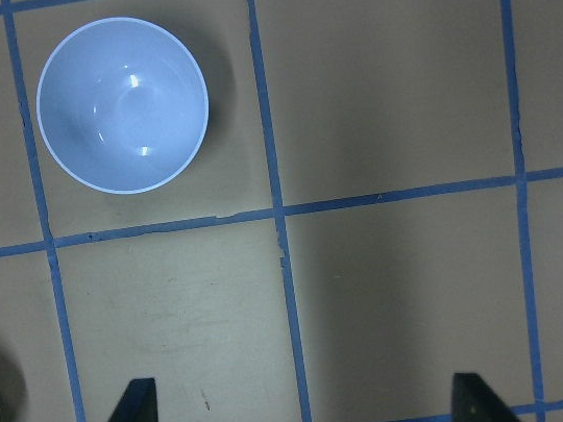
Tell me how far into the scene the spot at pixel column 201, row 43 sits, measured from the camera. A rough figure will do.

Roughly 48 centimeters from the viewpoint.

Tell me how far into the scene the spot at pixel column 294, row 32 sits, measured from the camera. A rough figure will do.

Roughly 47 centimeters from the viewpoint.

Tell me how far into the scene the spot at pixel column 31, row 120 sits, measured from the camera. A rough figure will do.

Roughly 48 centimeters from the viewpoint.

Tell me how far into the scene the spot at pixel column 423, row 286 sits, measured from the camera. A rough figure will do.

Roughly 49 centimeters from the viewpoint.

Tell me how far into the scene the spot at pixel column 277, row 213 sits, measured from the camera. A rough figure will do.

Roughly 49 centimeters from the viewpoint.

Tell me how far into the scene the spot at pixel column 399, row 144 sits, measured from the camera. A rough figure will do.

Roughly 48 centimeters from the viewpoint.

